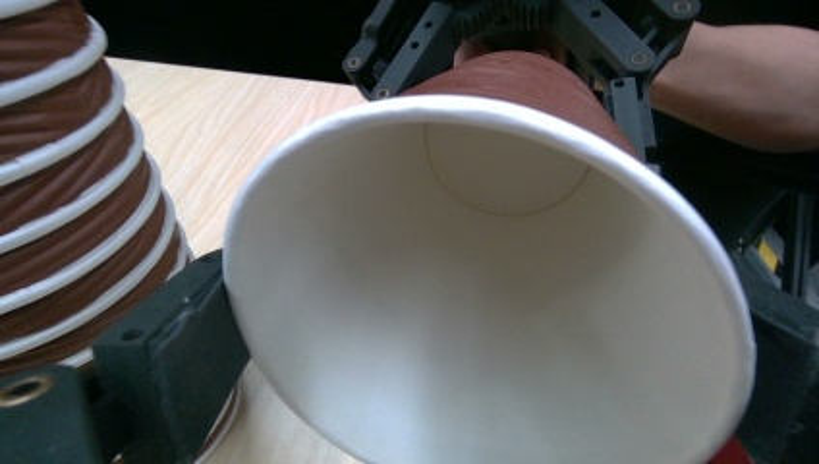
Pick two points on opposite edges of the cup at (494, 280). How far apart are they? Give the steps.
True span ≈ 7.8 cm
Endpoints: (225, 280), (736, 280)
Apparent span = 736 - 225 = 511 px
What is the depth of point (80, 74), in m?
0.098
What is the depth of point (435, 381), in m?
0.098
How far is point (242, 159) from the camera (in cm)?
38.0
